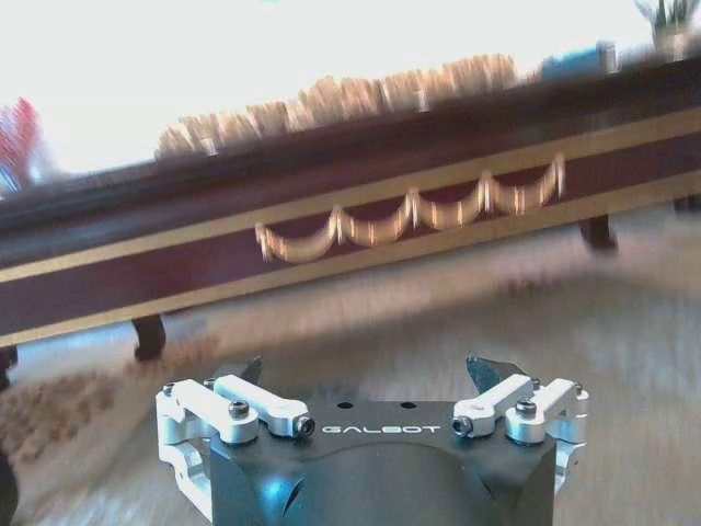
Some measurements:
> Along the viewing direction, how far away is the surface at (655, 493)?
50.7 centimeters
> Depth of the surface at (364, 156) from the viewer?
58.2 centimeters
> Identify whichever of the surface at (260, 41) and the surface at (697, 292) lies farther from the camera.
the surface at (260, 41)
> How far away does the surface at (678, 498) sit from the point where this was shot?
49.6 centimeters
